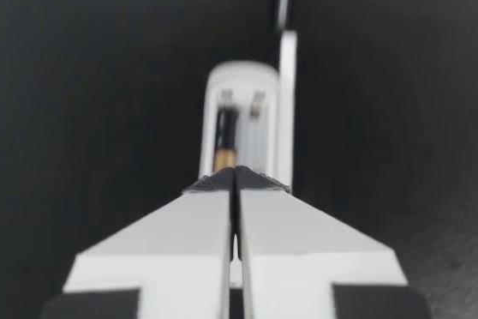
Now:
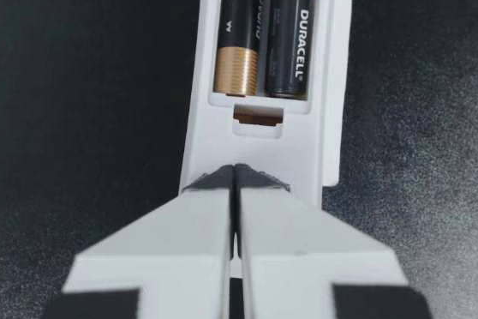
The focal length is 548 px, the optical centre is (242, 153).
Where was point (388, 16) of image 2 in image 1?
[315, 140]
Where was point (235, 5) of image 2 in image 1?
[223, 131]
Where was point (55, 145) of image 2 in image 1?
[115, 220]
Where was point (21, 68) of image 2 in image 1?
[96, 176]
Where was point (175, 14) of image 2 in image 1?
[188, 143]
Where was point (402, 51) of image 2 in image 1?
[325, 159]
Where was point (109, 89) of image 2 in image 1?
[149, 187]
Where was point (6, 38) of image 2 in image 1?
[88, 160]
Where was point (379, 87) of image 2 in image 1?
[312, 180]
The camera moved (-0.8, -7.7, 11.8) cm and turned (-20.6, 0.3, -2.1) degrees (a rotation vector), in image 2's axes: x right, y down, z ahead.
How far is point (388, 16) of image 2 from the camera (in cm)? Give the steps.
Match in image 1: (315, 140)
Lens distortion: small
Without the rotation = (315, 140) rotated by (20.6, -0.3, 2.1) degrees = (322, -65)
Shift in y = -65 - 16 = -81 px
Pixels from centre = -65 - 153 = -218 px
Depth = (focal length · move down - pixels from centre · move ahead) / shift = (548 · (-7.7) - (-218) · 11.8) / (-81) = (-4219.6 - (-2572.4)) / (-81) = -1647.2 / (-81) = 20.3 cm
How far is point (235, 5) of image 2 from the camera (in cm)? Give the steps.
Match in image 1: (223, 131)
Lens distortion: small
Without the rotation = (223, 131) rotated by (20.6, -0.3, 2.1) degrees = (223, -79)
Shift in y = -79 - 5 = -84 px
Pixels from centre = -79 - 153 = -232 px
Depth = (focal length · move down - pixels from centre · move ahead) / shift = (548 · (-7.7) - (-232) · 11.8) / (-84) = (-4219.6 - (-2737.6)) / (-84) = -1482 / (-84) = 17.6 cm
